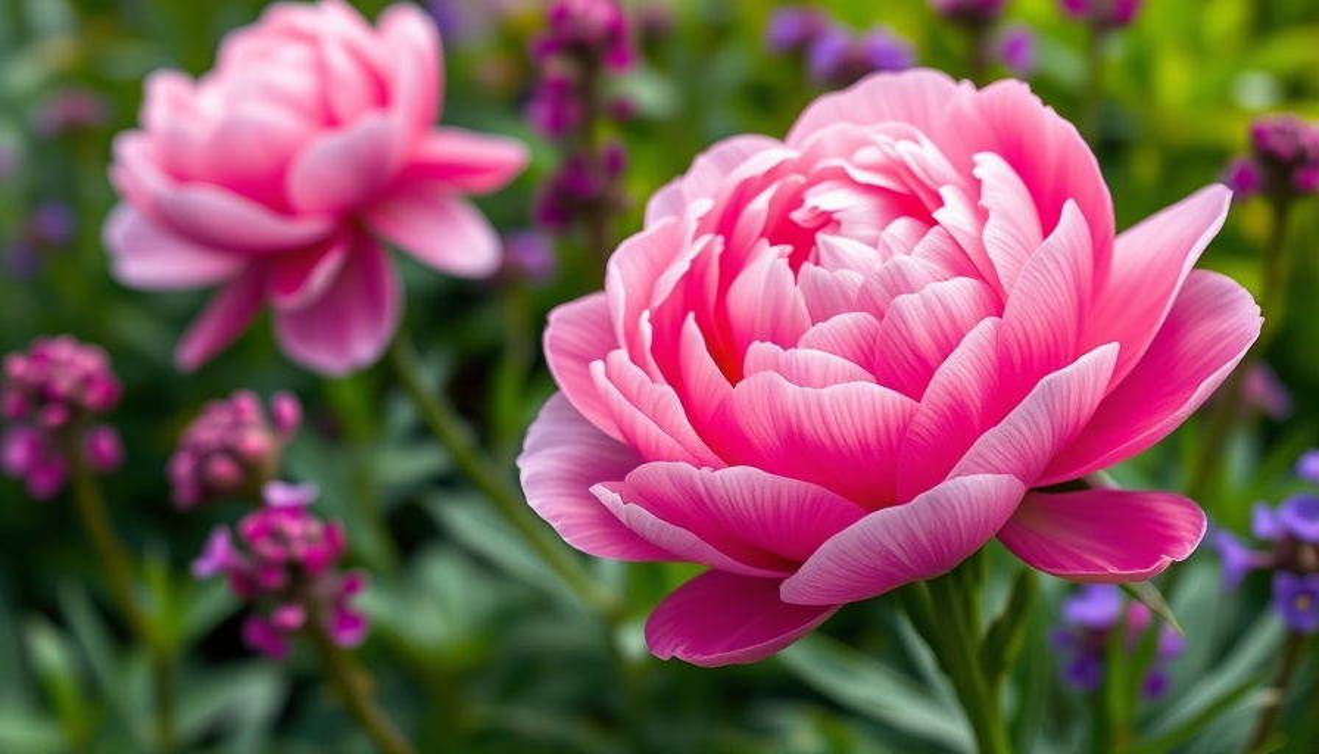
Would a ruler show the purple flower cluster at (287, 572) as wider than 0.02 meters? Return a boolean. true
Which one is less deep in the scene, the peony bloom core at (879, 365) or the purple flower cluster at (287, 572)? the peony bloom core
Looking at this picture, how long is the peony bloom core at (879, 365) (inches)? about 5.8 inches
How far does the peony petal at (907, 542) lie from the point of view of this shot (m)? about 0.403 meters
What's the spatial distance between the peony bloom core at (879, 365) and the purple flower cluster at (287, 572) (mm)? about 194 millimeters
